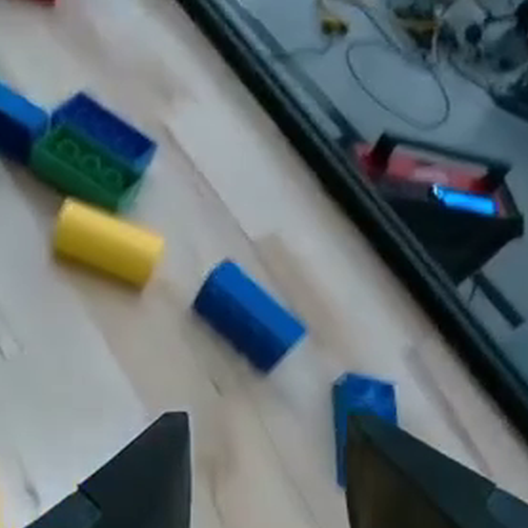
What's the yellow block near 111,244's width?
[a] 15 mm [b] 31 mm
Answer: b
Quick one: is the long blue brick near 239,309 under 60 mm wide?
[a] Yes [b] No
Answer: a
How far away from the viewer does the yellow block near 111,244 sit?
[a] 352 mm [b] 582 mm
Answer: a
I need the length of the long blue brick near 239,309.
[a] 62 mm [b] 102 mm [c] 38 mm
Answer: a
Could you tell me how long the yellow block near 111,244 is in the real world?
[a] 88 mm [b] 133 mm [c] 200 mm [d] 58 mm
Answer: d
